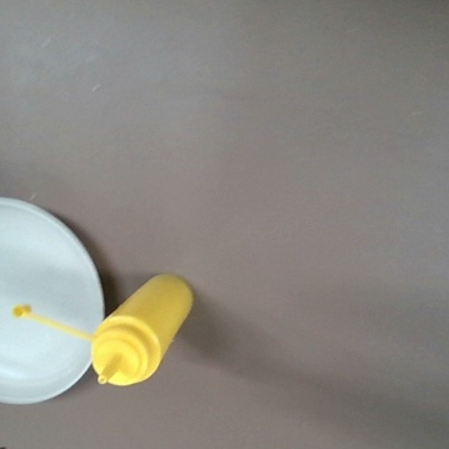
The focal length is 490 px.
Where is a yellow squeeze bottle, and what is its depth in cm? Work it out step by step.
Pixel: (130, 343)
Endpoints: (112, 314), (167, 346)
Apparent size = sqrt((167 - 112)^2 + (346 - 314)^2) = 64 px
True size ≈ 4.4 cm
Depth = focal length * true size / apparent size = 490 * 4.4 / 64 = 33.7 cm
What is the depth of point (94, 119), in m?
0.425
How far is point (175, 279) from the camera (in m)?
0.431
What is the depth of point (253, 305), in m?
0.434
